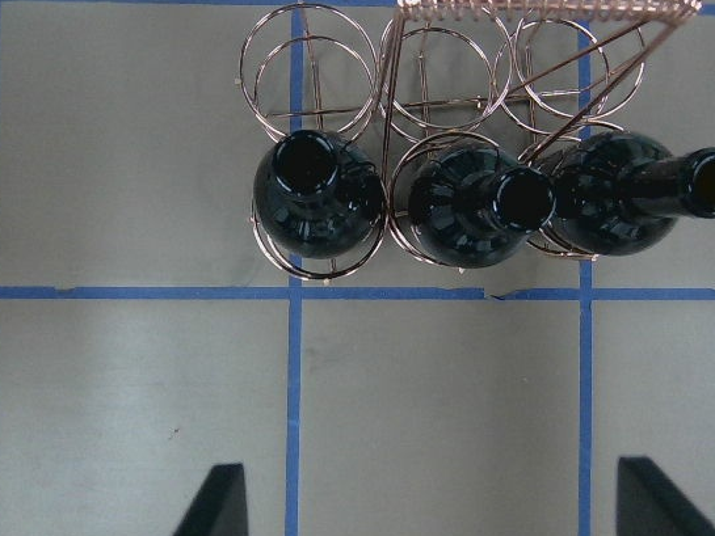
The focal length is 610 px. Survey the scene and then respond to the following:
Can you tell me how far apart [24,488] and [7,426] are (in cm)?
5.1

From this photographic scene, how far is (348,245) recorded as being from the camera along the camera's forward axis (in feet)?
1.102

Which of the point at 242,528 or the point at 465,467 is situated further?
the point at 465,467

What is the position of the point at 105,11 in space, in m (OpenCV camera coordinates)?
(-0.203, -0.207, 0.490)

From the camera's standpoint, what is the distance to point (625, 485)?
0.139m

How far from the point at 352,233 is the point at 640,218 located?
0.494 ft

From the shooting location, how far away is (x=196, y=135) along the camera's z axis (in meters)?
0.492

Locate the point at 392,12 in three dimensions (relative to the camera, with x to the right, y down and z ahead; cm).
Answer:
(2.9, -21.0, 48.9)

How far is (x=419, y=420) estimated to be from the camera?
49.6 centimetres

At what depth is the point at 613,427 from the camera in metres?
0.495

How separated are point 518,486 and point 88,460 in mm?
346

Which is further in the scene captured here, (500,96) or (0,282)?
(0,282)

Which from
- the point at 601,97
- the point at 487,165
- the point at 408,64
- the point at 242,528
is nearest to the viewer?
the point at 242,528

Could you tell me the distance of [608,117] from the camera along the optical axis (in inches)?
19.31

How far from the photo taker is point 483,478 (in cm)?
49.6

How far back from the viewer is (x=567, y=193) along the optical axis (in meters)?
0.340

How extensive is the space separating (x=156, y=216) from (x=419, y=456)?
287 mm

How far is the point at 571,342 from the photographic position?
1.619 feet

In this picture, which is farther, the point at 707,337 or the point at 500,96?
the point at 707,337

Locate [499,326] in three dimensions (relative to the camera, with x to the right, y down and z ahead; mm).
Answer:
(116, 48, 494)

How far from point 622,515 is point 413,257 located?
35.7cm

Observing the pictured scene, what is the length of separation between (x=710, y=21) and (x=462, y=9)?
16.98 inches

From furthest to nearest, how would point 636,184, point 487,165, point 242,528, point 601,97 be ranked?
point 601,97 > point 487,165 > point 636,184 > point 242,528
